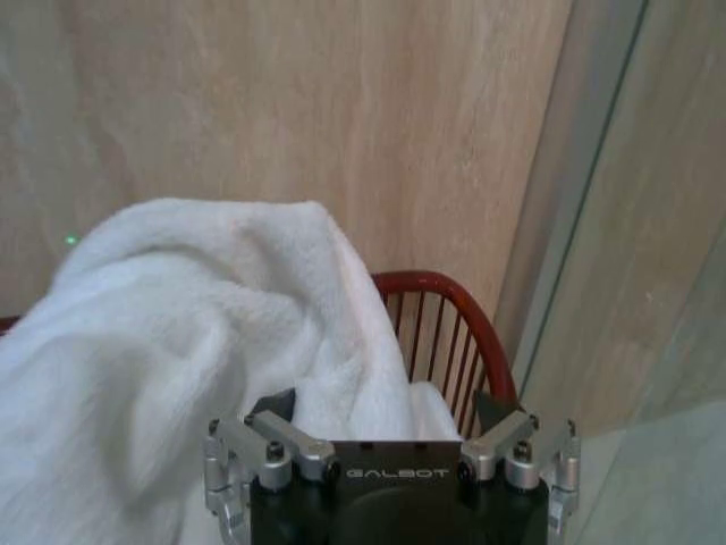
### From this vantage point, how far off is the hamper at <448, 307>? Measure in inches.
Around 14.1 inches

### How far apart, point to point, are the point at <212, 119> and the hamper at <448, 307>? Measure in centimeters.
Around 23.9 centimeters

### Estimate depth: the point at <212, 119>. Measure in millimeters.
Around 262 millimeters

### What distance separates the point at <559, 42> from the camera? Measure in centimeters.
Around 32.3 centimeters

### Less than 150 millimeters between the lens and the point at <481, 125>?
No

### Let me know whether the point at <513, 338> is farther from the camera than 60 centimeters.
No

